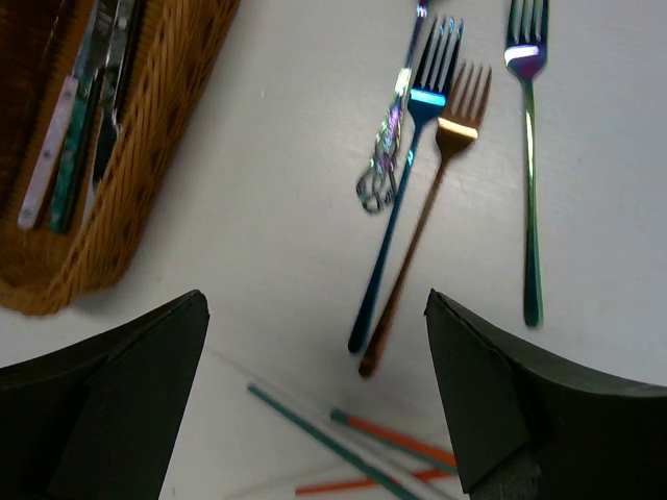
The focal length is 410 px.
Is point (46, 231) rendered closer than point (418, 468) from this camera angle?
No

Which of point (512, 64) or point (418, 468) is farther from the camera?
point (418, 468)

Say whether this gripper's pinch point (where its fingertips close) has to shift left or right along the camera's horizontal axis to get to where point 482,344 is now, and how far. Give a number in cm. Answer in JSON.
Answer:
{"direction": "right", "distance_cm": 4.1}

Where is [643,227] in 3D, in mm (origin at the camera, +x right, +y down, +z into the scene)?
(182, -17, 237)

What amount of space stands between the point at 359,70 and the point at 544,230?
6.09 inches

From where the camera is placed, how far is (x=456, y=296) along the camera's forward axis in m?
0.260

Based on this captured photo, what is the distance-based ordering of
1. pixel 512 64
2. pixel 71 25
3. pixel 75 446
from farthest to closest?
pixel 71 25
pixel 512 64
pixel 75 446

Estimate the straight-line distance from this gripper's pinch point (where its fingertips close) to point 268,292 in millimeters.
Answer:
141

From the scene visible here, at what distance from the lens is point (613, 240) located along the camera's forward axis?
0.241m

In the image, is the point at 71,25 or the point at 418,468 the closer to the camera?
the point at 418,468

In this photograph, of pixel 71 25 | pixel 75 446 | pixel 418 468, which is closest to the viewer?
pixel 75 446

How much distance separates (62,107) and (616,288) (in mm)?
386

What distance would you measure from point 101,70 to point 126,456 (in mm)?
283

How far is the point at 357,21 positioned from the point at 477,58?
0.080 metres

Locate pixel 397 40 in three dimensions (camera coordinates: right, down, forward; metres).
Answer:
(0.040, -0.137, 0.257)

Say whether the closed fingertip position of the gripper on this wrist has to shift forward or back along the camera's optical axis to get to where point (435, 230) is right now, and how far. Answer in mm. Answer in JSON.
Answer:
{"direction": "forward", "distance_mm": 111}

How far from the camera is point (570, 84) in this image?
240 mm

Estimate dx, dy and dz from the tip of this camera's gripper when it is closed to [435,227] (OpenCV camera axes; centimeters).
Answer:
(7.1, -3.5, 11.1)

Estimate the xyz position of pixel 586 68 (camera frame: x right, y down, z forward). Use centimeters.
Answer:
(14.9, -11.1, 23.8)

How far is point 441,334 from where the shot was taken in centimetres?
13.1

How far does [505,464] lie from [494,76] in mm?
234

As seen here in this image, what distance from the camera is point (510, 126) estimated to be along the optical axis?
248 millimetres

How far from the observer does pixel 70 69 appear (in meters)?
0.294

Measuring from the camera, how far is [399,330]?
26.8 centimetres

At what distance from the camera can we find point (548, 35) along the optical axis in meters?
0.241

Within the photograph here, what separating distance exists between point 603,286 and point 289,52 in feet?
0.816

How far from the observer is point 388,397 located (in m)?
0.273
